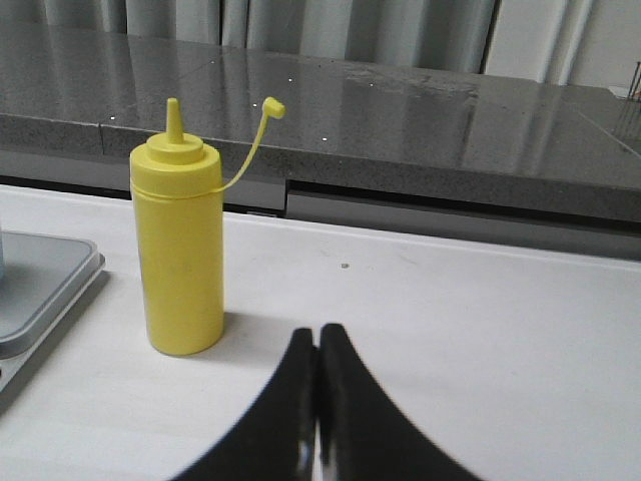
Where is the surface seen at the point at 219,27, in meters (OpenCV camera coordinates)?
(-0.221, -0.455, 1.122)

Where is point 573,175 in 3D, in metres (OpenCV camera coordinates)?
(0.295, -0.061, 0.573)

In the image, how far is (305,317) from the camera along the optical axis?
1.504 ft

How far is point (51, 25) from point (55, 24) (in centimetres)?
1.2

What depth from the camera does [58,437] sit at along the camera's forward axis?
0.33 m

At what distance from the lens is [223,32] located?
3.675 ft

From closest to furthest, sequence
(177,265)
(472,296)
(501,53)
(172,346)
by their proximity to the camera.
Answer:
(177,265) < (172,346) < (472,296) < (501,53)

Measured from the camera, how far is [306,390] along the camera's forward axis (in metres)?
0.08

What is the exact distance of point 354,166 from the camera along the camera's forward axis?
574 mm

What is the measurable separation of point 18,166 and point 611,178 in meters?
0.72

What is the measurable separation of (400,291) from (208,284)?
21.3 centimetres

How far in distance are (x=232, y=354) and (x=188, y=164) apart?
166 mm

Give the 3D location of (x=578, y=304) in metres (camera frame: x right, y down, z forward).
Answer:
(0.269, 0.077, 0.513)

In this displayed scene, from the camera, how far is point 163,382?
0.38m

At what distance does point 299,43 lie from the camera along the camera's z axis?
3.811 ft

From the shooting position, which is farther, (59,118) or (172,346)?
(59,118)

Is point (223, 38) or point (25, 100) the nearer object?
point (25, 100)

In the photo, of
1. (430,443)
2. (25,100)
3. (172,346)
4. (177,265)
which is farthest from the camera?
(25,100)

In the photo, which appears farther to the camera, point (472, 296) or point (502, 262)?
point (502, 262)

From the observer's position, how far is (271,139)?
0.59 m

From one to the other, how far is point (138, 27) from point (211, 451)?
1241mm

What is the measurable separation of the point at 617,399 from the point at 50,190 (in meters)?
0.65

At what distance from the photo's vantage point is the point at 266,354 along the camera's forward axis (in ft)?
1.35
